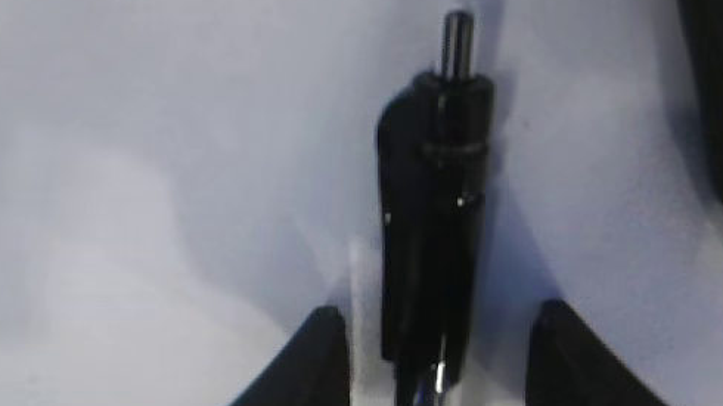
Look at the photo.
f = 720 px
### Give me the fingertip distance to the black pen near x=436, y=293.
0.016 m

